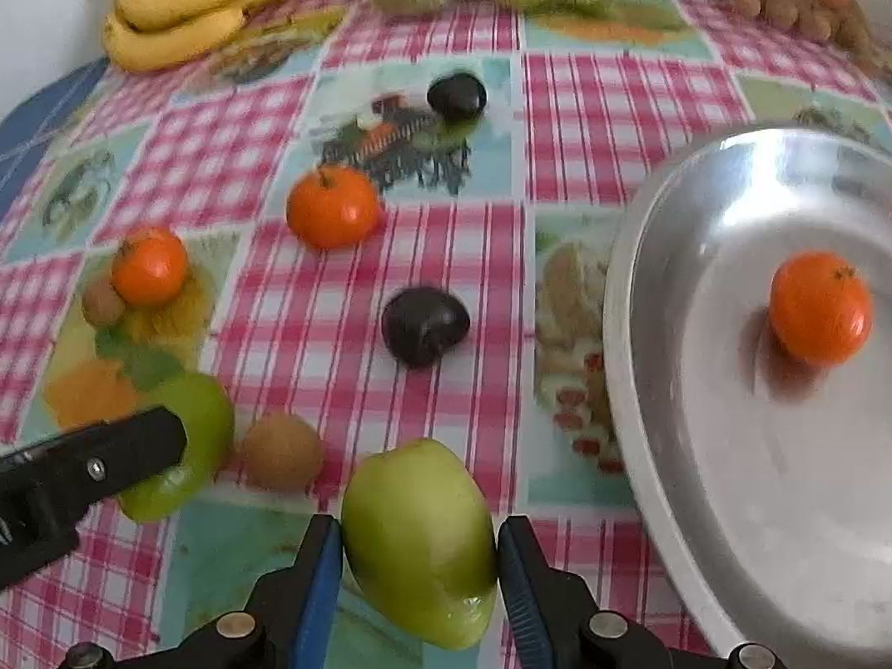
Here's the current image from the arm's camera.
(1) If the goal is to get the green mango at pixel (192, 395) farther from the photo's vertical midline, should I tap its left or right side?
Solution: right
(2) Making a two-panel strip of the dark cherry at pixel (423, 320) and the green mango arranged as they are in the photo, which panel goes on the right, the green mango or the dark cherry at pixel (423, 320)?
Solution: the dark cherry
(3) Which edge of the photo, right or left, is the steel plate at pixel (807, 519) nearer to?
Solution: right
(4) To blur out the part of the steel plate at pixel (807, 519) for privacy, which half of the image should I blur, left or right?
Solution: right
